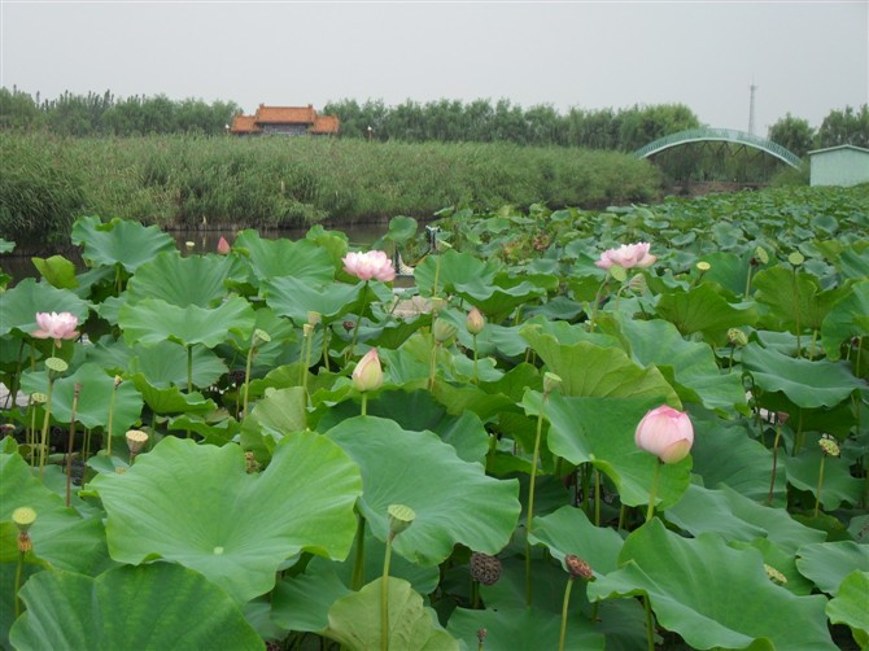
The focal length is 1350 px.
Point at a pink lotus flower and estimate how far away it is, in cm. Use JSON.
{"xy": [666, 433], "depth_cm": 267.8}
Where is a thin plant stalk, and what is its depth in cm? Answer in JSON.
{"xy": [531, 501], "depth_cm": 269.4}
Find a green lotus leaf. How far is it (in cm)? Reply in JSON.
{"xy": [231, 508], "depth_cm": 266.5}
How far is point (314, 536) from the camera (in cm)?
264.6
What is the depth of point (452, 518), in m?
2.668
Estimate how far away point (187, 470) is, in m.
2.670
